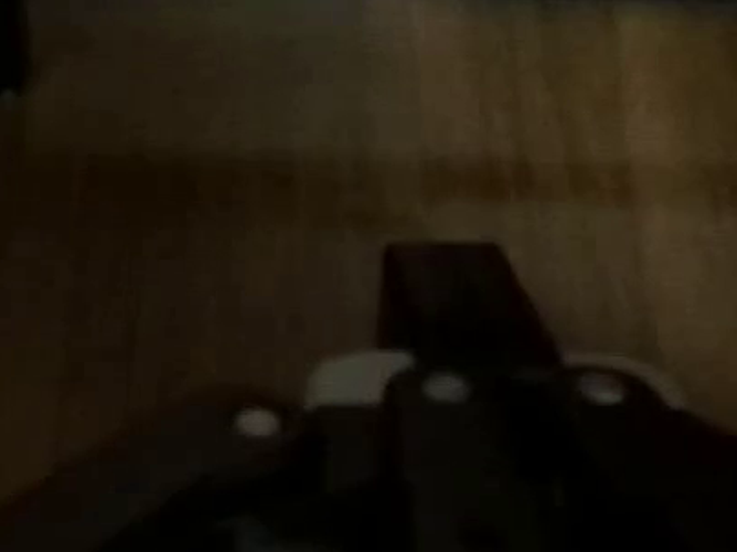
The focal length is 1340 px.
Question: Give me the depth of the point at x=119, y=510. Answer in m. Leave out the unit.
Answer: 0.106

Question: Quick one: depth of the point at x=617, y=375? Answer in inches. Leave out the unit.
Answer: 5.3

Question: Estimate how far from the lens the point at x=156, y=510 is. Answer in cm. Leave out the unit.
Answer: 10.7

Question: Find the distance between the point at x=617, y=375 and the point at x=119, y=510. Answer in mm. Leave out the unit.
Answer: 53

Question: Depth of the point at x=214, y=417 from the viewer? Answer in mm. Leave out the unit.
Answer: 120

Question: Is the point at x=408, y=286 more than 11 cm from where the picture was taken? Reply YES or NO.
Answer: YES

